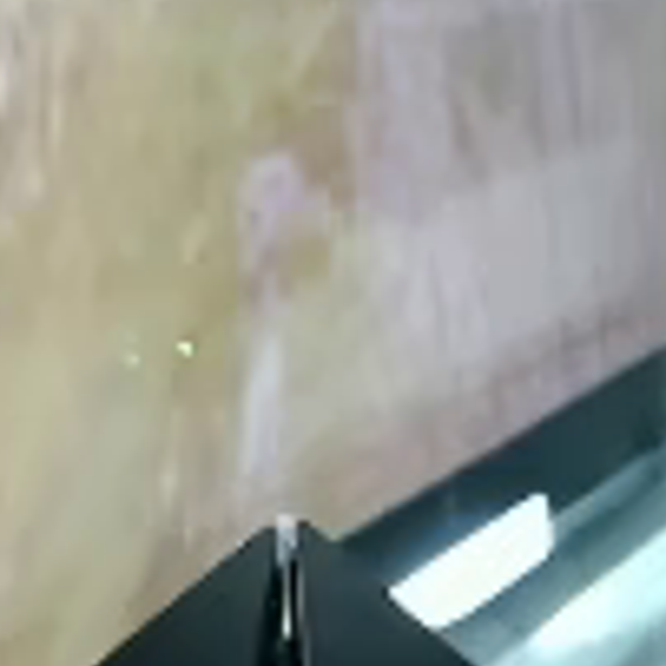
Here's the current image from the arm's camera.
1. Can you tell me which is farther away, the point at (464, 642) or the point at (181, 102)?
That's the point at (464, 642).
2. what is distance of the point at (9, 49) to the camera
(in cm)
Roughly 36.9 cm from the viewpoint.
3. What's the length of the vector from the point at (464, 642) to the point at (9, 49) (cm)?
I'd say 29.8 cm.
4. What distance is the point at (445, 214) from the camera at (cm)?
About 52.8 cm.
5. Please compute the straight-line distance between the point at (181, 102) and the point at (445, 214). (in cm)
I'd say 13.6 cm.
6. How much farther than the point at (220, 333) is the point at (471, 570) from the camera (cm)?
Close to 12.9 cm.
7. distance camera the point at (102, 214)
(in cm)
Close to 40.1 cm.
